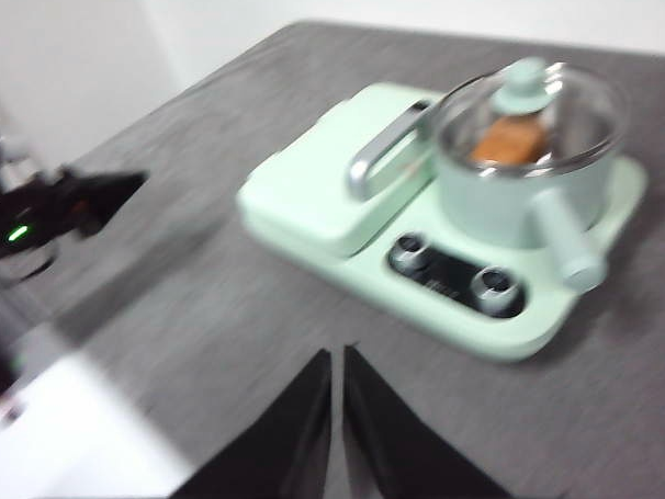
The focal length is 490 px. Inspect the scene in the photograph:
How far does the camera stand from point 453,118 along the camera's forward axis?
457 millimetres

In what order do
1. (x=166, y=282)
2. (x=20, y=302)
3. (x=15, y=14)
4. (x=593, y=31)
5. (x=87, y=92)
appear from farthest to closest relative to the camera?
1. (x=87, y=92)
2. (x=15, y=14)
3. (x=593, y=31)
4. (x=20, y=302)
5. (x=166, y=282)

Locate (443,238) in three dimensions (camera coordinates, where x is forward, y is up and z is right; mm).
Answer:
(472, 11, 106)

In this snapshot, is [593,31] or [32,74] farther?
[32,74]

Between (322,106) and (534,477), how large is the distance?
0.630m

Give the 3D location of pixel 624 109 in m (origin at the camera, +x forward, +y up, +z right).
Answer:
(0.402, 0.114, 0.237)

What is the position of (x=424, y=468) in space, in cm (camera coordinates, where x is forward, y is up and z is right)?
(7.2, -3.2, 1.3)

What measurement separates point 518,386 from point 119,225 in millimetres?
564

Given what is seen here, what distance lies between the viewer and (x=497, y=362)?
43.0 cm

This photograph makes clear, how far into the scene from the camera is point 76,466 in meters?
0.454

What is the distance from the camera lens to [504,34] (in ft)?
2.746

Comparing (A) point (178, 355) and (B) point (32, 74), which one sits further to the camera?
(B) point (32, 74)

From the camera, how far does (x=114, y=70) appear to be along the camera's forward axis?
1.481 m

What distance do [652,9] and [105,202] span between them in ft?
2.451

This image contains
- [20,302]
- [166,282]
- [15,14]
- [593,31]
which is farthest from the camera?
[15,14]

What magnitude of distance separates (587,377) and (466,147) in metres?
0.221

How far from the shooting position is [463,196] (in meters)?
0.434

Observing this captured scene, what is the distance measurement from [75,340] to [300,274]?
0.266 m

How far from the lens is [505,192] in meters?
0.401

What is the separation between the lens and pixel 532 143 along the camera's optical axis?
0.419 meters

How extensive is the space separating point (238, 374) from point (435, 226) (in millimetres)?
240

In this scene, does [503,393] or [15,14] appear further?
[15,14]

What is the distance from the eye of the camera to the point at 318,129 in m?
0.597
